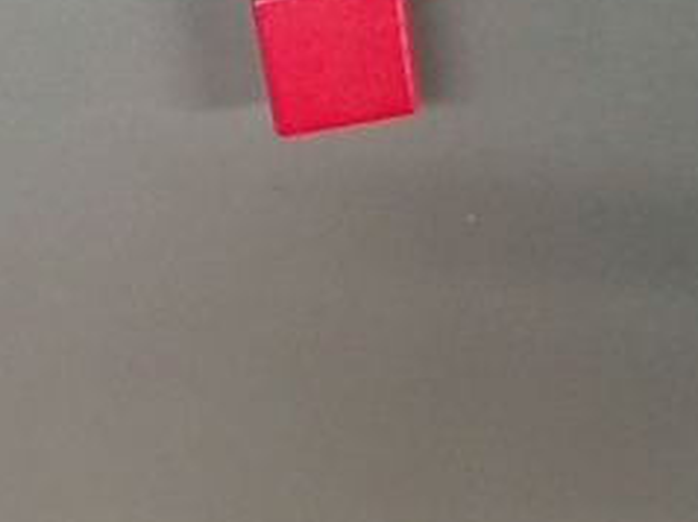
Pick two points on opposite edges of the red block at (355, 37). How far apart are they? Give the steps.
True size ≈ 4.9 cm
Edge pixels: (262, 54), (407, 29)
Size in pixels = √((407 − 262)² + (54 − 29)²) = 147 px
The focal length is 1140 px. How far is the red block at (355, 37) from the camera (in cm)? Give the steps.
Distance = focal length × true size ÷ size in pixels = 1140 × 4.9 ÷ 147 = 38.0 cm
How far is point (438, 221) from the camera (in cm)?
45.8
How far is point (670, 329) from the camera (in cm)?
47.4
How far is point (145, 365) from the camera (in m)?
0.497
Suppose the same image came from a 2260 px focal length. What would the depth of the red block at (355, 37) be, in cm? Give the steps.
Distance = focal length × true size ÷ size in pixels = 2260 × 4.9 ÷ 147 = 75.3 cm
